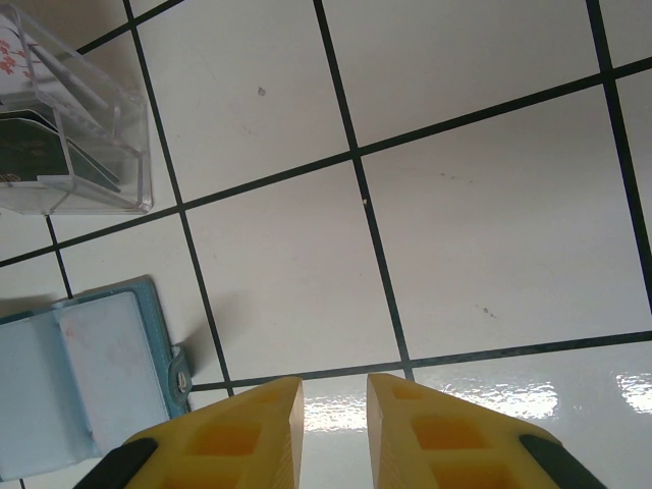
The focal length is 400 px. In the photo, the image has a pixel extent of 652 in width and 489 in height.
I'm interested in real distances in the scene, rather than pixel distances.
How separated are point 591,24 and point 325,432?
0.692 ft

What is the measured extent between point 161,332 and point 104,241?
65 mm

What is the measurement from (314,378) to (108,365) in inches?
5.02

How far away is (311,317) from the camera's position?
20.0cm

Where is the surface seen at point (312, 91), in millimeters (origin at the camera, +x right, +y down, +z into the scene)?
(-6, -73, 185)

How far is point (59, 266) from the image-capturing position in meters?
0.252

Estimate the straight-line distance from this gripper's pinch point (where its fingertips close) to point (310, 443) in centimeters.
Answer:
13.5

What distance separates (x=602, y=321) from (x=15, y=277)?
0.335 m

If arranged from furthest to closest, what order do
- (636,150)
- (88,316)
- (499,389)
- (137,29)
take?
(88,316)
(137,29)
(499,389)
(636,150)

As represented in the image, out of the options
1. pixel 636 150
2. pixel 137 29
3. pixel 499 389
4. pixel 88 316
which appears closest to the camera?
pixel 636 150

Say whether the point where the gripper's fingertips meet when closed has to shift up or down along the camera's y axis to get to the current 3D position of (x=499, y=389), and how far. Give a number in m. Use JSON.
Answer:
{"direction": "down", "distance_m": 0.027}

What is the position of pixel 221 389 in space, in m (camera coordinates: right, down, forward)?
(-0.058, 0.079, 0.224)

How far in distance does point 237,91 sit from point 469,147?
113 millimetres

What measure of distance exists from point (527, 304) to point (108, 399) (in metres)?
0.239

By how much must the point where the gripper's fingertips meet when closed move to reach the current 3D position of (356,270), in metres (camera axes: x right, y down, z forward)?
(0.012, -0.024, 0.096)

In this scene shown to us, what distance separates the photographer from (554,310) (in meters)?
0.164

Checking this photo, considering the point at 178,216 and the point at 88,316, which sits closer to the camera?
the point at 178,216

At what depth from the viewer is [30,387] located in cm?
25.1

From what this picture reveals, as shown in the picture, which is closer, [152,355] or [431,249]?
[431,249]

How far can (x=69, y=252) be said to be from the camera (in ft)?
0.811

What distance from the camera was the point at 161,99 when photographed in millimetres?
211

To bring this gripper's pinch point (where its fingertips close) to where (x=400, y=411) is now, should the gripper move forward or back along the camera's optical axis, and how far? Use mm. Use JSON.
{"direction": "back", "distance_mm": 22}

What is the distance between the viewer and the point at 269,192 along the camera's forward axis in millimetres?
198

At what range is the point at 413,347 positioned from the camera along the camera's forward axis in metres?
0.185

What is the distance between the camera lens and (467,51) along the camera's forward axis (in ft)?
0.531

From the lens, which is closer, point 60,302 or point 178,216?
point 178,216

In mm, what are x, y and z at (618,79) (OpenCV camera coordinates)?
(108, -62, 147)
